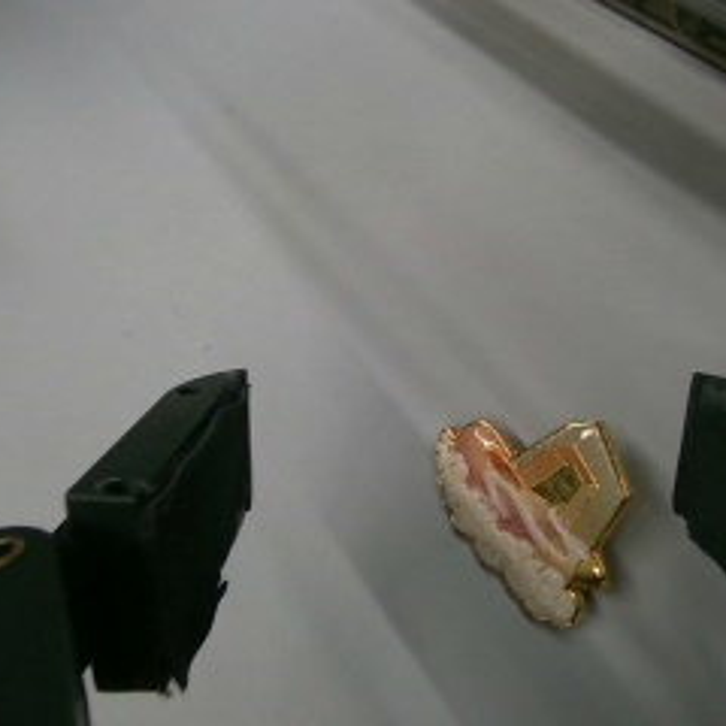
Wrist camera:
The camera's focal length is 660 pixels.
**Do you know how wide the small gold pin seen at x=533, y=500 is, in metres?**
0.027

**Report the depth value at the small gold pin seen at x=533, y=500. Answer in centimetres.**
10.9

